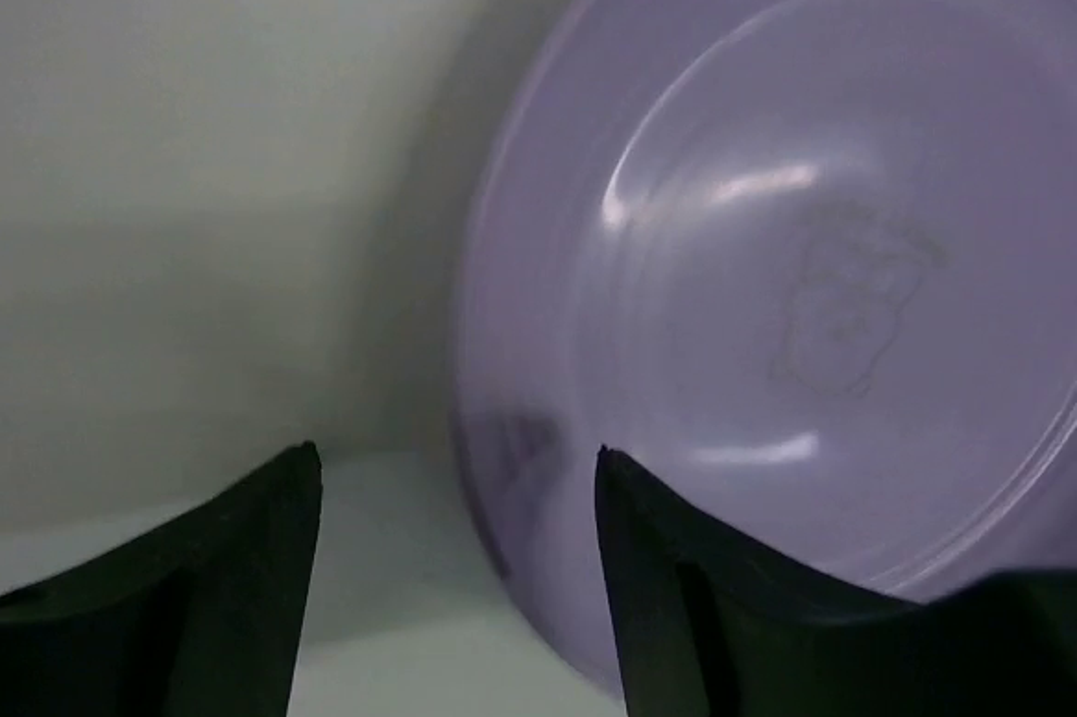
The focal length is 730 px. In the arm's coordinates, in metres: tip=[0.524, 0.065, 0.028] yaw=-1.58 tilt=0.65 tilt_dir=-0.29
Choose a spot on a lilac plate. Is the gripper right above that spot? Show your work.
Lilac plate: at (771, 257)
Where the gripper would land: (460, 464)
Error right in the image ≈ 0.066 m
Error up in the image ≈ 0.041 m
Image right, in the arm's axes = (cos(yaw), sin(yaw)) = (cos(-1.58), sin(-1.58)) = (-0.009, -1.000)
Image up, in the arm's axes = (-sin(yaw), cos(yaw)) = (1.000, -0.009)
Move = error right × image right + error up × image up = 0.066 × (-0.009, -1.000) + 0.041 × (1.000, -0.009) = (0.040, -0.066) m
Goal = tip + move = (0.524, 0.065) + (0.040, -0.066) = (0.564, -0.001) m
Distance to move = √(0.040² + (-0.066)²) = 0.077 m
Lined up (within 0.02 m)? 0.077 ≥ 0.02, so no
